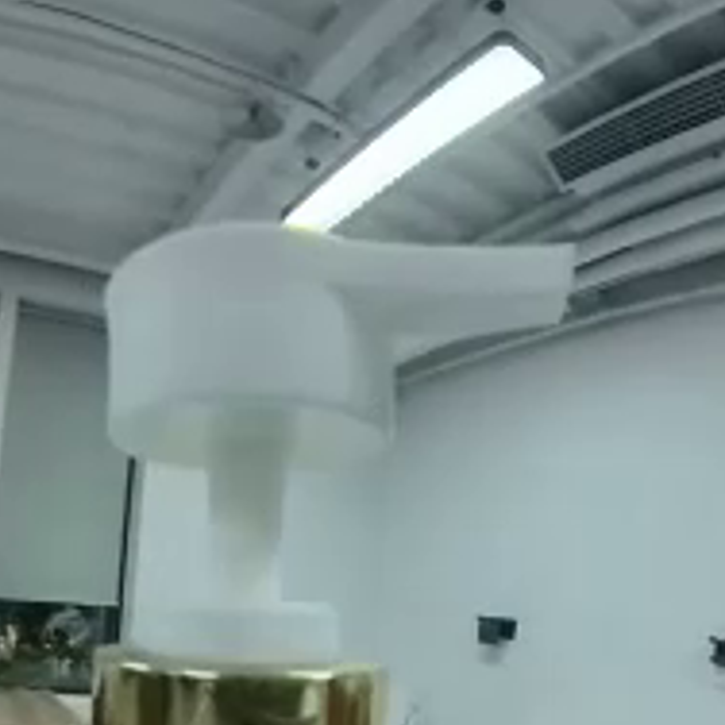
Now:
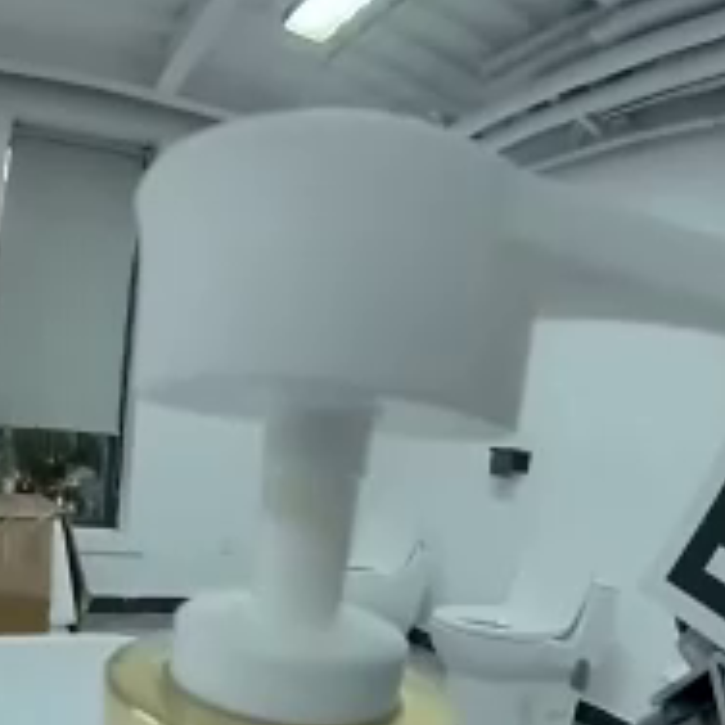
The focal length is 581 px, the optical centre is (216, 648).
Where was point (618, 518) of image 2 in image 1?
[610, 685]
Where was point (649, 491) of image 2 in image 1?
[635, 657]
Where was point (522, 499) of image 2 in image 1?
[510, 665]
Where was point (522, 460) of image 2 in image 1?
[508, 628]
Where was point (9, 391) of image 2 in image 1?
[13, 565]
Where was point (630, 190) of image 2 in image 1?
[602, 367]
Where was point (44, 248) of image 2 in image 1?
[47, 425]
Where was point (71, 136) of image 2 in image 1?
[75, 317]
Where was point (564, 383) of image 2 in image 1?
[547, 556]
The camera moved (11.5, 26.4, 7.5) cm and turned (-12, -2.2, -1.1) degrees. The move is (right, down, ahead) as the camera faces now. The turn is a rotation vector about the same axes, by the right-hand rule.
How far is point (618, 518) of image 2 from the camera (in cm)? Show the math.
In image 1: (610, 685)
Lens distortion: too large to triangulate
Depth ≈ 208.5 cm
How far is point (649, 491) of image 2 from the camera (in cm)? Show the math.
In image 1: (635, 657)
Lens distortion: too large to triangulate
Depth ≈ 194.8 cm
